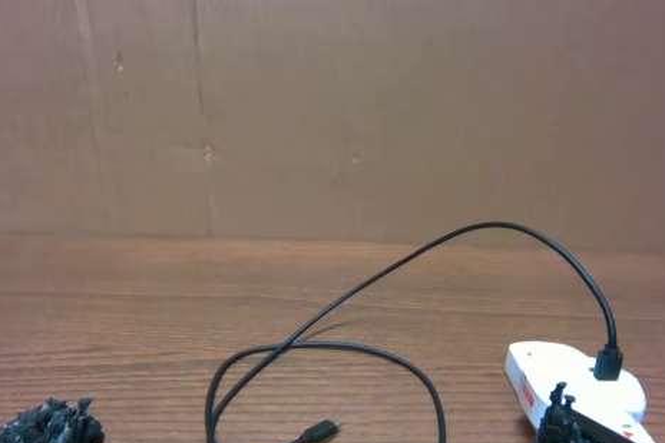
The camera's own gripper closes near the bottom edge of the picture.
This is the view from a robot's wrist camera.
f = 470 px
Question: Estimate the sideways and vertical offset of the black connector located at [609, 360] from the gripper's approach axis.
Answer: right by 18.4 centimetres; down by 10.8 centimetres

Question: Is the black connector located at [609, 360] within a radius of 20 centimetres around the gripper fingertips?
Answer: no

